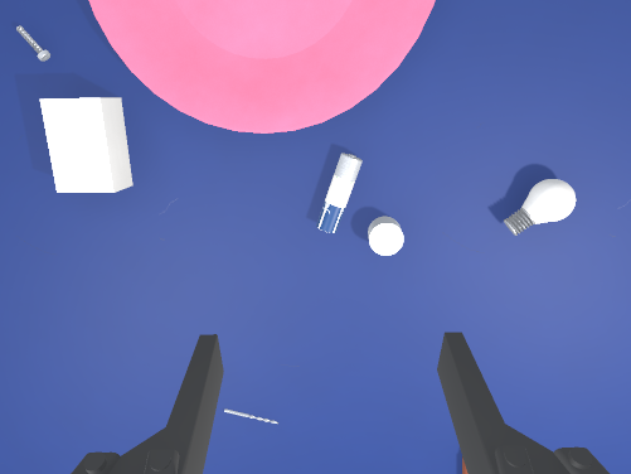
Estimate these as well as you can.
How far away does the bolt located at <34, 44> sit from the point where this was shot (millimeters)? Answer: about 362 millimeters
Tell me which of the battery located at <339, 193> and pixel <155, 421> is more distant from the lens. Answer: pixel <155, 421>
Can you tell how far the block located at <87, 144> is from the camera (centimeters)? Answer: about 35.5 centimeters
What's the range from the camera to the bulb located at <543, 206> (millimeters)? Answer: about 346 millimeters
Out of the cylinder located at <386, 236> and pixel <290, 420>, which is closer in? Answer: the cylinder located at <386, 236>
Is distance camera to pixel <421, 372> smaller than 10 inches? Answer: no
